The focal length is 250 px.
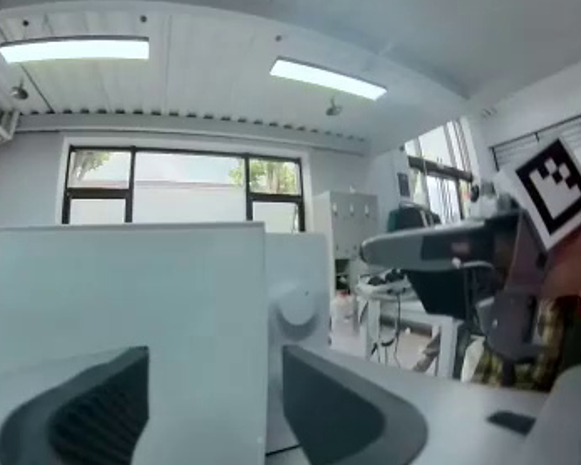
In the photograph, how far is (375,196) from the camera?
3.765 metres

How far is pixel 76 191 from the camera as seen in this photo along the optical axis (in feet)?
7.769

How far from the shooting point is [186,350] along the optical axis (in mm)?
145

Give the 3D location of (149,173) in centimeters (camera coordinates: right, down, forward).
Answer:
(-179.2, -79.2, 287.4)

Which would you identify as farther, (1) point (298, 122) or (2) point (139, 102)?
(1) point (298, 122)

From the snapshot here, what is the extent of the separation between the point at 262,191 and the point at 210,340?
357.5cm

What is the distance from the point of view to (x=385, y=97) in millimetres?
2975

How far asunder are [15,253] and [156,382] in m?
0.146

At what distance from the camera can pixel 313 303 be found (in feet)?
0.816

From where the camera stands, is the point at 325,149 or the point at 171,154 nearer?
the point at 171,154

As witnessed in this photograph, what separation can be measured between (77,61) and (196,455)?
2.823 meters

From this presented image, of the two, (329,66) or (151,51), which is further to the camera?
(329,66)

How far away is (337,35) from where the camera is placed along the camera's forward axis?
1750 mm

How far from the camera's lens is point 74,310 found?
0.416 feet

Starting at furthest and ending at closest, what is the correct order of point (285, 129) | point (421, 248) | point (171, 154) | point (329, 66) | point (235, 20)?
point (285, 129) > point (171, 154) > point (329, 66) > point (235, 20) > point (421, 248)

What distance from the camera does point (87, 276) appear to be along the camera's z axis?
5.22 inches

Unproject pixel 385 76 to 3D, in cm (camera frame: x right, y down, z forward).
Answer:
(110.8, -165.9, 253.8)

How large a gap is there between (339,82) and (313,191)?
1.872m

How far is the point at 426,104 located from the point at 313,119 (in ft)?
4.968

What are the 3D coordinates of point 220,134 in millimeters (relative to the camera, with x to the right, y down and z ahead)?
(-875, -1297, 3083)

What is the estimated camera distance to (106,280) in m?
0.136

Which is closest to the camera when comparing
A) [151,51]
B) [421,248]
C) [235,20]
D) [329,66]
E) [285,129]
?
[421,248]

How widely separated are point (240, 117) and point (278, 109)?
1.703ft
